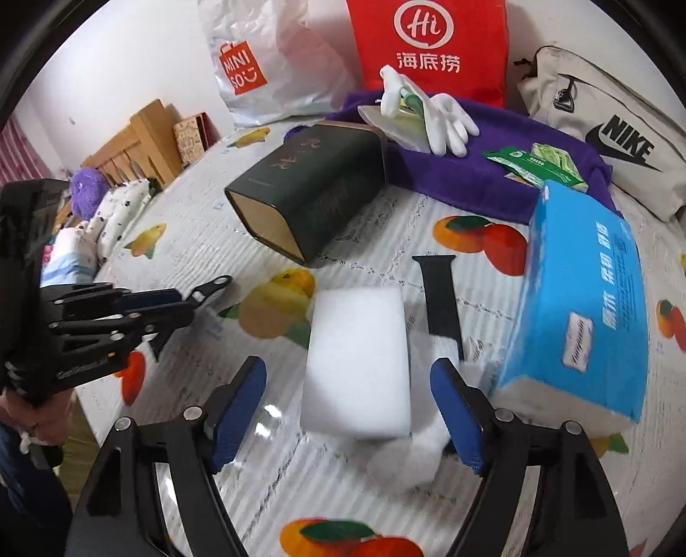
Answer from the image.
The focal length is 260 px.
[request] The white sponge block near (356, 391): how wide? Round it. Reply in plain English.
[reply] The white sponge block near (356, 391) is roughly 5 cm across.
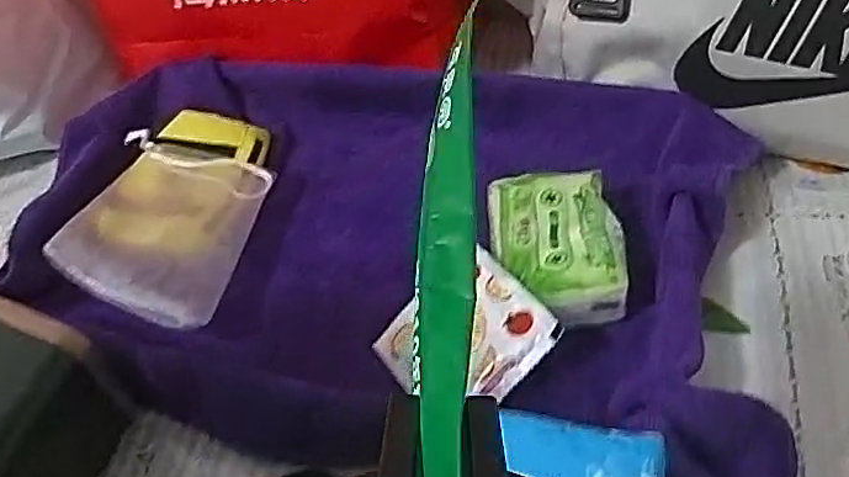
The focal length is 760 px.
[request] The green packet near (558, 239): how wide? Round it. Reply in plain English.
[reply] The green packet near (558, 239) is roughly 6 cm across.
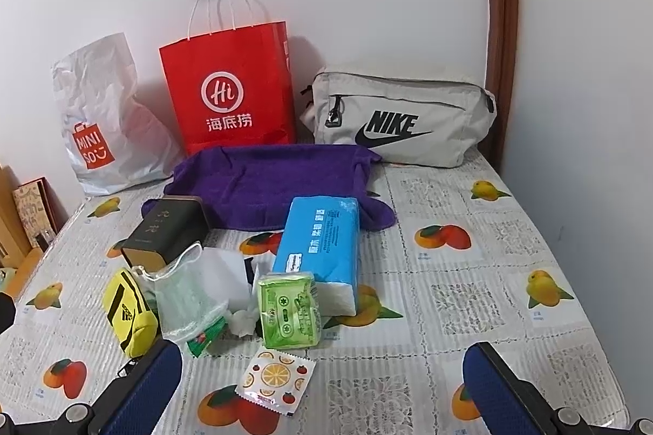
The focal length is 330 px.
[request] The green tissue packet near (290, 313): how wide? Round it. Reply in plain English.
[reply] The green tissue packet near (290, 313) is roughly 6 cm across.
